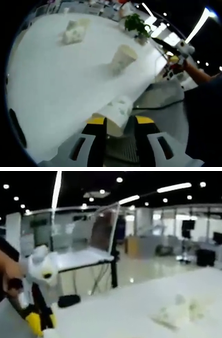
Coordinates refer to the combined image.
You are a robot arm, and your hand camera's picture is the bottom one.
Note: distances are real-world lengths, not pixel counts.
Straight-line distance, the spot at pixel <216, 240> to the spot at pixel <196, 230>: 0.9 m.
As far as I can tell, the spot at pixel <114, 187> is 5.1 m from the camera.
Seen from the camera, of the spot at pixel <196, 230> and the spot at pixel <217, 239> the further one is the spot at pixel <196, 230>.
